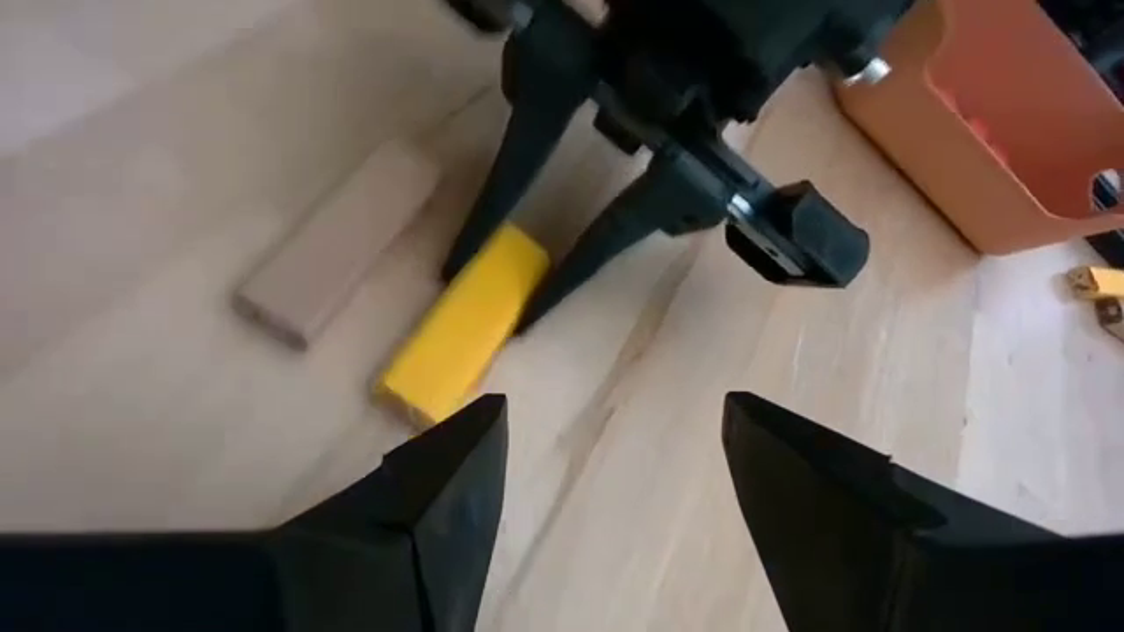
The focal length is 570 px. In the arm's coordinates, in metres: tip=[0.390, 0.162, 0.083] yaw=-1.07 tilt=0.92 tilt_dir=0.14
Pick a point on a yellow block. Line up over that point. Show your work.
Yellow block: at (431, 378)
Going straight down, the gripper lands at: (484, 492)
Offset right in the image ≈ -0.023 m
Offset up in the image ≈ 0.029 m
Image right, in the arm's axes = (cos(yaw), sin(yaw)) = (cos(-1.07), sin(-1.07)) = (0.480, -0.877)
Image up, in the arm's axes = (-sin(yaw), cos(yaw)) = (0.877, 0.480)
Move = offset right × image right + offset up × image up = -0.023 × (0.480, -0.877) + 0.029 × (0.877, 0.480) = (0.014, 0.034) m
Target = tip + move = (0.390, 0.162) + (0.014, 0.034) = (0.404, 0.196) m
Length of the move = √(0.014² + 0.034²) = 0.037 m
Already lined up (within 0.02 m)? 0.037 ≥ 0.02, so no
